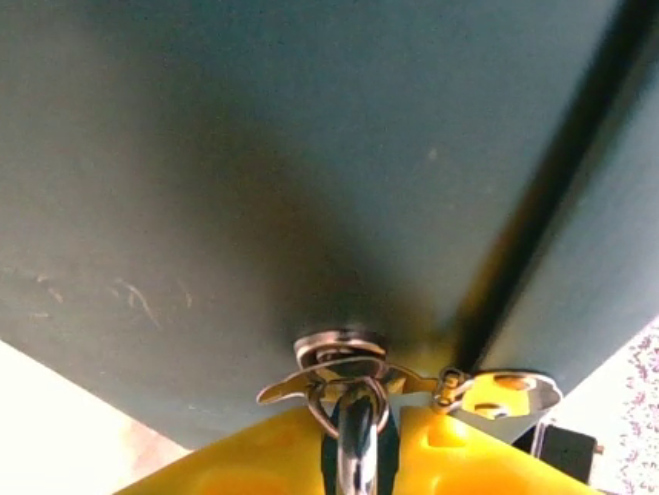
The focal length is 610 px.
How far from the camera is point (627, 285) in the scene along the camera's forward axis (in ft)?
0.195

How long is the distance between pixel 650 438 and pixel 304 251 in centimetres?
68.5

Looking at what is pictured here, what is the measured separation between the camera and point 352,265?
0.211 ft

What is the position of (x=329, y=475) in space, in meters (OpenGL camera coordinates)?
(0.000, -0.027, -0.072)

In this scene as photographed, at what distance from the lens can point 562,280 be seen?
0.060 m

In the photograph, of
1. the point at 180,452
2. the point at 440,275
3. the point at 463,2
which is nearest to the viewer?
the point at 463,2

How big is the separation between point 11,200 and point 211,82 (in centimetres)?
3.2

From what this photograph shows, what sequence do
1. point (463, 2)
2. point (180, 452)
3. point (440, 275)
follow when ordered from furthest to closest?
point (180, 452), point (440, 275), point (463, 2)

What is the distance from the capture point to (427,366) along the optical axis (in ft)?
0.262

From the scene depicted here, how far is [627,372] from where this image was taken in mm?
642

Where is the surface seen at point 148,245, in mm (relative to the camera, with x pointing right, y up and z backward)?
(-20, 0, -68)

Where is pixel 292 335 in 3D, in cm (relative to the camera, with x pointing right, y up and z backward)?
(-0.5, -1.1, -7.9)

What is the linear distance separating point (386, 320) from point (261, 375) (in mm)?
29

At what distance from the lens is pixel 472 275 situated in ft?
0.204

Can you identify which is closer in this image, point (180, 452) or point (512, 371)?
point (512, 371)

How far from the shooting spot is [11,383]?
0.409 ft

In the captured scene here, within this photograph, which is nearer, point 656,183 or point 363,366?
point 656,183

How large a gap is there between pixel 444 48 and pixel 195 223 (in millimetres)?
33

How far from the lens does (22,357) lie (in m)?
0.126

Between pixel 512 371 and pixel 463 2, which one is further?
pixel 512 371

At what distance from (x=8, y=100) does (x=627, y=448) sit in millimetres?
702

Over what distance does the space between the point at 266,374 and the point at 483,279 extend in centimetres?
4.2

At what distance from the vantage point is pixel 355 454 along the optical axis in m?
0.068
